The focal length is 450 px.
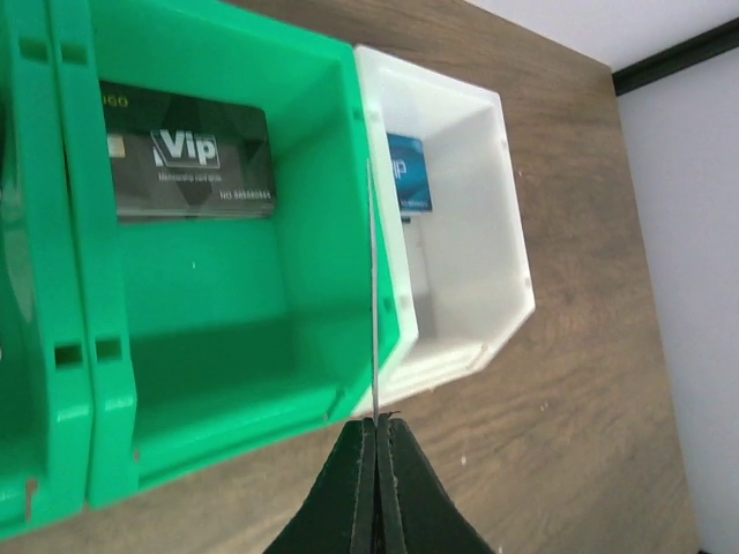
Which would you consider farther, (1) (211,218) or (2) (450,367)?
(2) (450,367)

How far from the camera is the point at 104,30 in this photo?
162mm

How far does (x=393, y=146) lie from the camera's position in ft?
1.02

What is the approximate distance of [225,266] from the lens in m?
0.24

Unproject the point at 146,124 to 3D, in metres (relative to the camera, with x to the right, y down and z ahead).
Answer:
(-0.102, -0.070, 0.201)

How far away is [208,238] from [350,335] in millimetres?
90

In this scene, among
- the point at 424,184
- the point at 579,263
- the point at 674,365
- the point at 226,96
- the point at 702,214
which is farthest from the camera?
the point at 674,365

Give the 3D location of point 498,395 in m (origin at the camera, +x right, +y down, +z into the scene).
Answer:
(0.105, 0.096, 0.381)

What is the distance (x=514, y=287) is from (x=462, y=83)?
5.11 inches

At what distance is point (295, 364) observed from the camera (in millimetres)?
255

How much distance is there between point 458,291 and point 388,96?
140 millimetres

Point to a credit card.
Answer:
[373,289]

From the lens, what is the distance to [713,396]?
25.53 inches

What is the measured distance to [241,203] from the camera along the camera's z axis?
0.23 m

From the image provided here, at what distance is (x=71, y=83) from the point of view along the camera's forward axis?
134 millimetres

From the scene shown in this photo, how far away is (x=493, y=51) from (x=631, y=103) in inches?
14.51

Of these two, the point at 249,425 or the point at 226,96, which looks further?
the point at 226,96

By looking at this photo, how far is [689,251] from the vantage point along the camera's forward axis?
65.1cm
